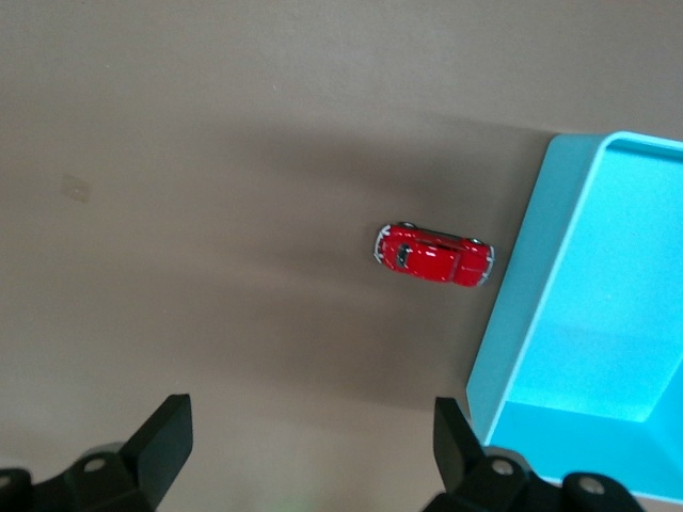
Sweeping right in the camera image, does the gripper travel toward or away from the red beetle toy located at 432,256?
toward

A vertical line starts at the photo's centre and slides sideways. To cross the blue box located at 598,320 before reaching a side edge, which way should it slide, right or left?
right

